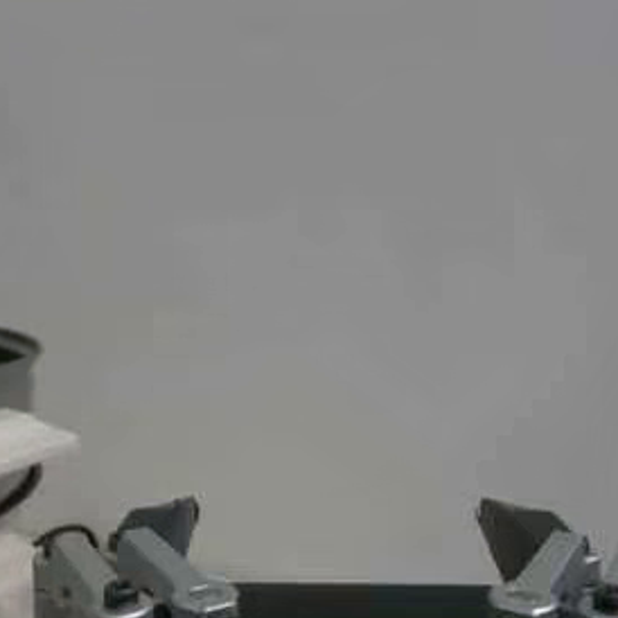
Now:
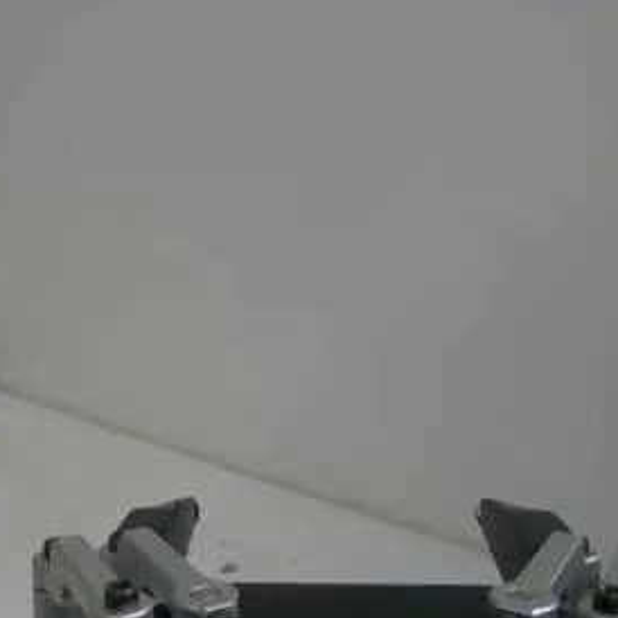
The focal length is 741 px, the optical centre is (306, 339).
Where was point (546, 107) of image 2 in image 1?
[611, 215]
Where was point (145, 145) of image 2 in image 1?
[224, 304]
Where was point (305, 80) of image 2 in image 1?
[369, 223]
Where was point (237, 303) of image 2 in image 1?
[337, 442]
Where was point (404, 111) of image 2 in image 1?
[471, 239]
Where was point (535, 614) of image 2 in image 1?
on the gripper
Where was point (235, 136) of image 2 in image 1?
[309, 284]
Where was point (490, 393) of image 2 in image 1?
[605, 498]
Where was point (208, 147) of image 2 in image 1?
[285, 298]
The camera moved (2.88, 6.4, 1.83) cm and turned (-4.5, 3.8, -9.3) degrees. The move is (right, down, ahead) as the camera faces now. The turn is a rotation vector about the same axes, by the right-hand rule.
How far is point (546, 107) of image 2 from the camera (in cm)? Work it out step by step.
In image 1: (611, 215)
Lens distortion: small
Corrected for the turn = (611, 215) rotated by (4.5, -3.8, 9.3) degrees = (579, 205)
Disparity in y = 205 - 107 = 98 px
Pixels from centre = 205 - 339 = -134 px
Depth = (focal length · move down - pixels from centre · move ahead) / disparity = (741 · 6.4 - (-134) · 1.83) / 98 = (4742.4 - (-245.22)) / 98 = 4987.62 / 98 = 50.9 cm
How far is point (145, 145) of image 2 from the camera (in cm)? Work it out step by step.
In image 1: (224, 304)
Lens distortion: small
Corrected for the turn = (224, 304) rotated by (4.5, -3.8, 9.3) degrees = (185, 228)
Disparity in y = 228 - 145 = 83 px
Pixels from centre = 228 - 339 = -111 px
Depth = (focal length · move down - pixels from centre · move ahead) / disparity = (741 · 6.4 - (-111) · 1.83) / 83 = (4742.4 - (-203.13)) / 83 = 4945.53 / 83 = 59.6 cm
